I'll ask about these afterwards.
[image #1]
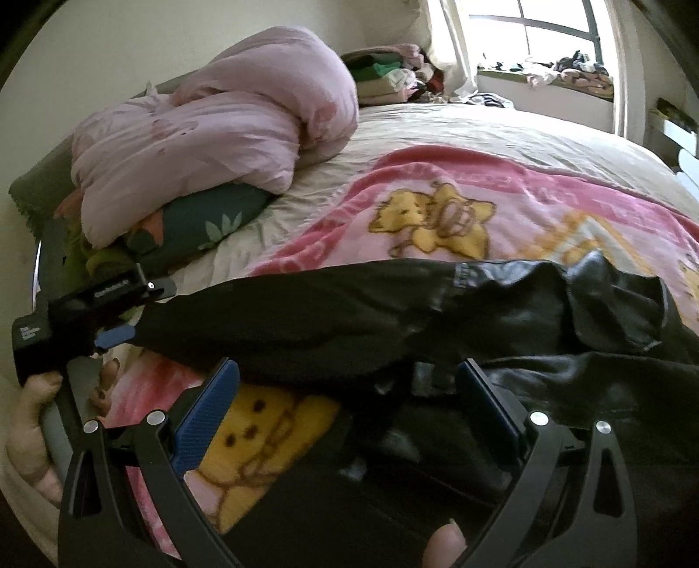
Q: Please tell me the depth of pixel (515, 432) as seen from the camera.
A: 6.1 cm.
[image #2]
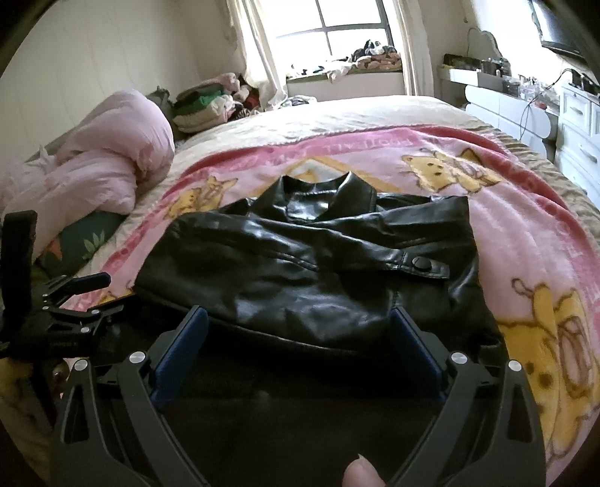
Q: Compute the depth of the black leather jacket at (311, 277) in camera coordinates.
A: 22.2 cm.
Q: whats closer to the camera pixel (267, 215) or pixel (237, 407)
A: Pixel (237, 407).
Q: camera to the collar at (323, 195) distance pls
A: 36.9 cm.
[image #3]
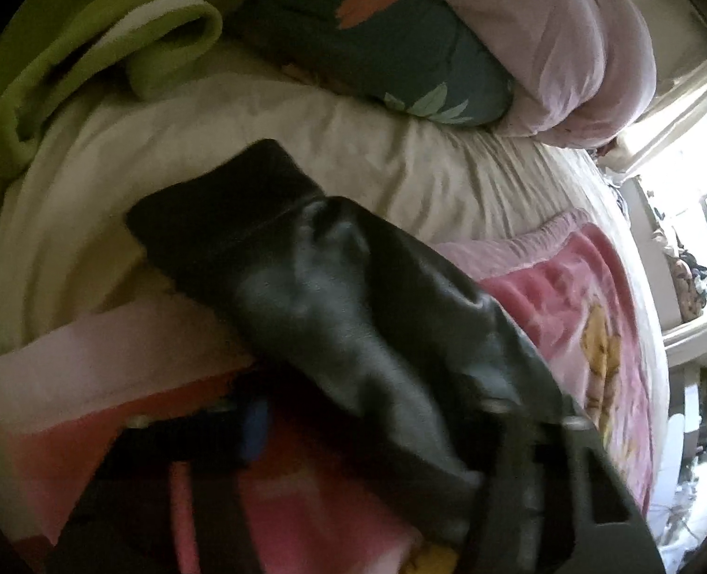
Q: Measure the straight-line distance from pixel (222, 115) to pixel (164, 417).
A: 20.8 cm.
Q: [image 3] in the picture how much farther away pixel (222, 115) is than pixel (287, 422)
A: 6.4 cm.
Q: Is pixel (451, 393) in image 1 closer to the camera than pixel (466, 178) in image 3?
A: Yes.
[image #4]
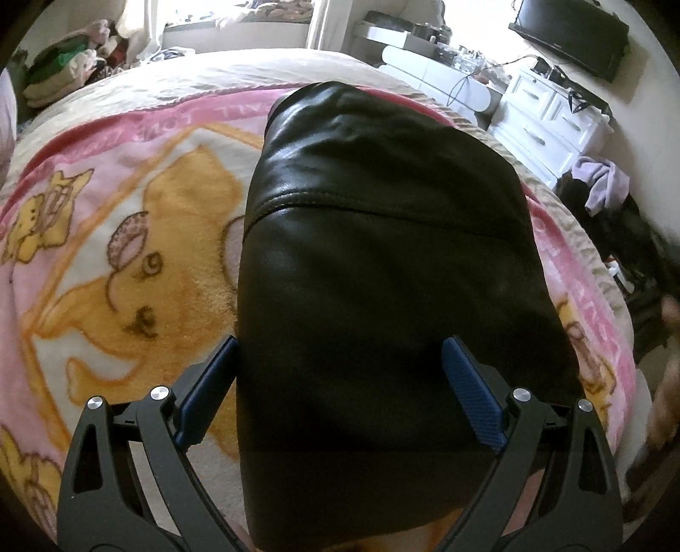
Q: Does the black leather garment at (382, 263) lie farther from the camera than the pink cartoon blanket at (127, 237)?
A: No.
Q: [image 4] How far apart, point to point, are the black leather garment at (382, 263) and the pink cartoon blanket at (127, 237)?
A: 23.3 cm.
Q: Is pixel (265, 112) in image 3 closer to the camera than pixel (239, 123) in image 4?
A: Yes.
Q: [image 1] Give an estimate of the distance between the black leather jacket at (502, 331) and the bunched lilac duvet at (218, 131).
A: 55.1 cm.
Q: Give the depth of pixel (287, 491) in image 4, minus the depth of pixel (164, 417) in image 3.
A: -2.4 cm.
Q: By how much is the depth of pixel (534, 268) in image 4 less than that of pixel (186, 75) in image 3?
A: 2.5 cm.
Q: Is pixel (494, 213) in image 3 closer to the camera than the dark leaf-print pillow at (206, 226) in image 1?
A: Yes.
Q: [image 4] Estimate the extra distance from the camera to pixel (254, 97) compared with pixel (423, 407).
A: 31.5 cm.
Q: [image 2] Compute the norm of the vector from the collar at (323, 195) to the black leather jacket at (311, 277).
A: 18.9 cm.
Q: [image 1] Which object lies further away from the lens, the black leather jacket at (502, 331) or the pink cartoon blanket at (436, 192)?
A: The pink cartoon blanket.
